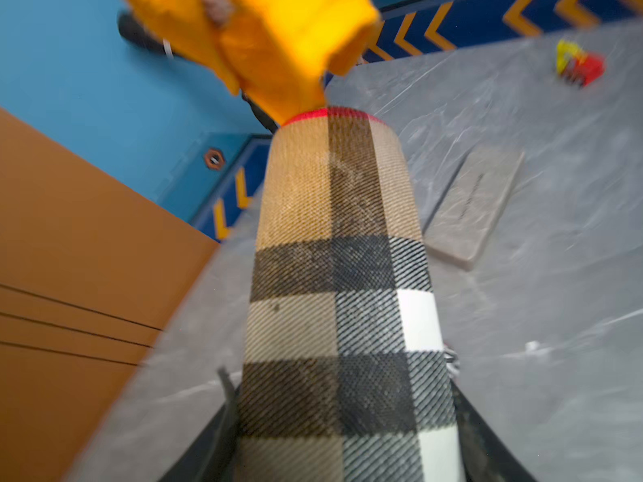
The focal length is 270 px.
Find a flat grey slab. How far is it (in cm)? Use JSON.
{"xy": [476, 202], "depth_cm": 36.6}
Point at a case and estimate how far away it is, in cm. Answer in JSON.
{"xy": [338, 270], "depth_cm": 7.2}
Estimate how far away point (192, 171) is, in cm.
54.8
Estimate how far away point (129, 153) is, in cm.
47.2
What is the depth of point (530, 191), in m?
0.344
